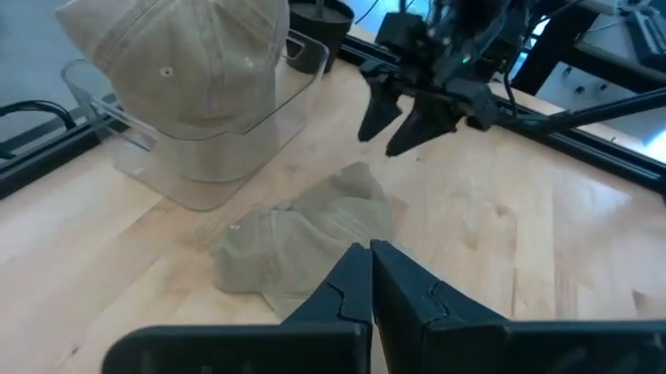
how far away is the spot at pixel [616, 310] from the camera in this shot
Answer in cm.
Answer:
37.6 cm
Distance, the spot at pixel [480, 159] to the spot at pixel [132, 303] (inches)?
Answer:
19.0 in
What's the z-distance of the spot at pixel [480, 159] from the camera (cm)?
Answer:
51.9 cm
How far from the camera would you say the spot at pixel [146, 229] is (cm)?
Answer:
32.9 cm
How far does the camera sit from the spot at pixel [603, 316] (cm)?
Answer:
36.7 cm
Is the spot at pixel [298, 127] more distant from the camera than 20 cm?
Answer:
yep
